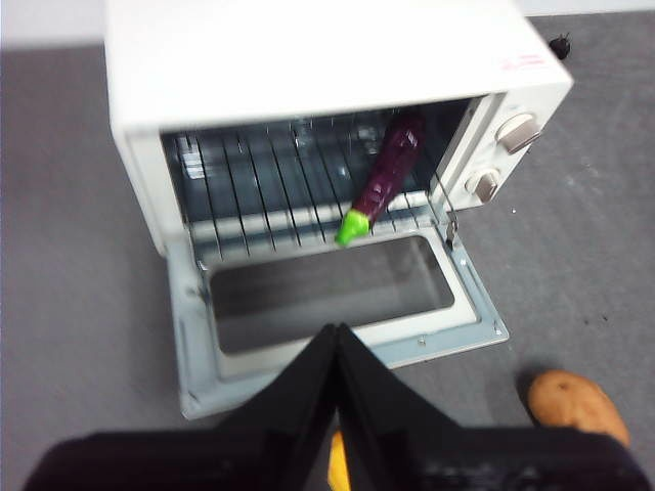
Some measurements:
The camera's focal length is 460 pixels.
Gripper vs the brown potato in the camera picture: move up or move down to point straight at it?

Down.

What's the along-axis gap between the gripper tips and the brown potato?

Approximately 0.23 meters.

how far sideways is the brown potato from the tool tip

0.20 meters to the right.

